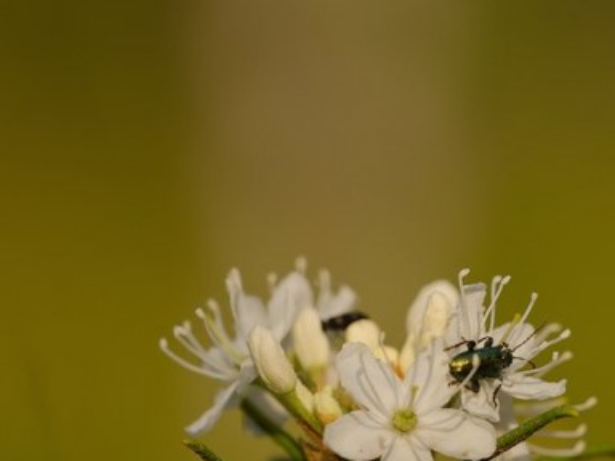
Work out how far the white flower @ [404, 423] is from the camera's viewpoint. Measure in metres.
The distance from the camera to the white flower @ [404, 423] is 0.139m.

What's the length of the vector from the white flower cluster @ [381, 378] to the white flower @ [404, 423]? Measure in metres.
The direct distance between the white flower cluster @ [381, 378] and the white flower @ [404, 423] works out to 0.006m.

